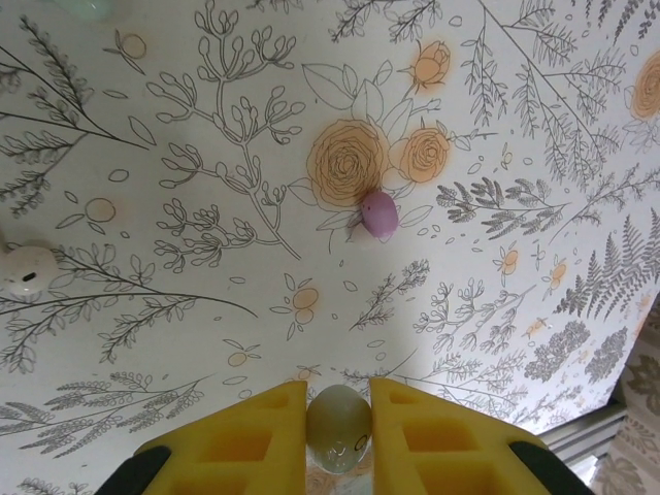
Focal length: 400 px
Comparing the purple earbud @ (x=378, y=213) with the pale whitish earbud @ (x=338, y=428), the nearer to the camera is the pale whitish earbud.
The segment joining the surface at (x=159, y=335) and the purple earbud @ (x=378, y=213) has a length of 10.6 cm.
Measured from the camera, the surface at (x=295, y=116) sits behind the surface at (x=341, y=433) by 7.0 cm.
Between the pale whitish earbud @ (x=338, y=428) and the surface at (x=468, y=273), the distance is 17.3 cm.
